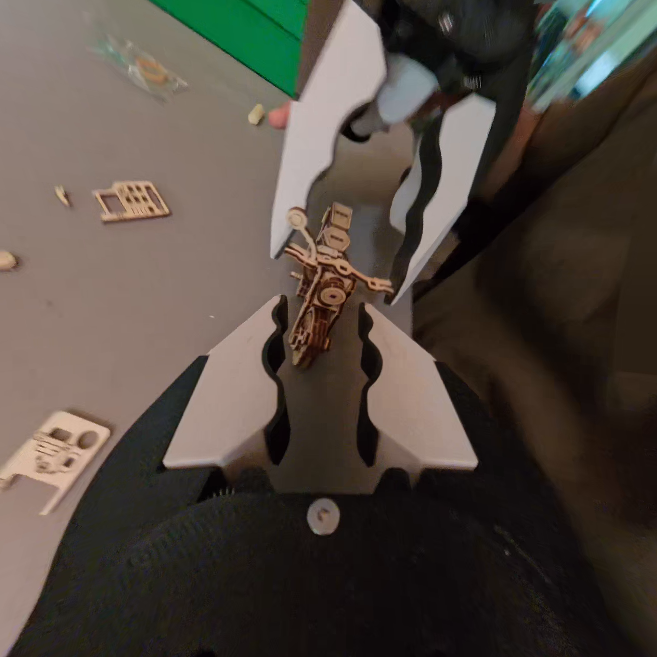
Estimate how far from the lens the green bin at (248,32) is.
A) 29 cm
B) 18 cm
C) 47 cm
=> A
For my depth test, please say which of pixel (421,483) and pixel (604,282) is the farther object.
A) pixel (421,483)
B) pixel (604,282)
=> B
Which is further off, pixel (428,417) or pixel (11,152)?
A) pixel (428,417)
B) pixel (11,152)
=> B
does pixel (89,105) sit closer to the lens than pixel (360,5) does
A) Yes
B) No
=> B
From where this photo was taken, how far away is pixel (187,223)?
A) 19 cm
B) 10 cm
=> A
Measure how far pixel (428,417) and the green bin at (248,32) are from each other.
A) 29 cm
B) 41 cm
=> B
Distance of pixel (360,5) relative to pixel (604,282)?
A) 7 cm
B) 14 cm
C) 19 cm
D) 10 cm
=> C
